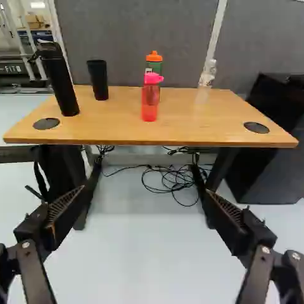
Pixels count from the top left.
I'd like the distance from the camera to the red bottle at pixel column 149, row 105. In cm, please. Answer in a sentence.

The depth of the red bottle at pixel column 149, row 105 is 57.6 cm.

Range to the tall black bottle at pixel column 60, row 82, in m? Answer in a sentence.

From the lens, the tall black bottle at pixel column 60, row 82 is about 0.538 m away.

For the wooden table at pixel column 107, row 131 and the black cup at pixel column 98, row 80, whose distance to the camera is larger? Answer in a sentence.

Out of the wooden table at pixel column 107, row 131 and the black cup at pixel column 98, row 80, the one further from the camera is the black cup.

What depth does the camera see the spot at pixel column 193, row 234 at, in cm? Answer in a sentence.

In this image, the depth of the spot at pixel column 193, row 234 is roughly 93.3 cm.

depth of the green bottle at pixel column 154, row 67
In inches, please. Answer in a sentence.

The distance from the camera to the green bottle at pixel column 154, row 67 is 25.5 in.

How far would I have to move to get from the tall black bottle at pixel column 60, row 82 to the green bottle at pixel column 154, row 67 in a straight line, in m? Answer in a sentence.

The distance from the tall black bottle at pixel column 60, row 82 to the green bottle at pixel column 154, row 67 is 0.376 m.

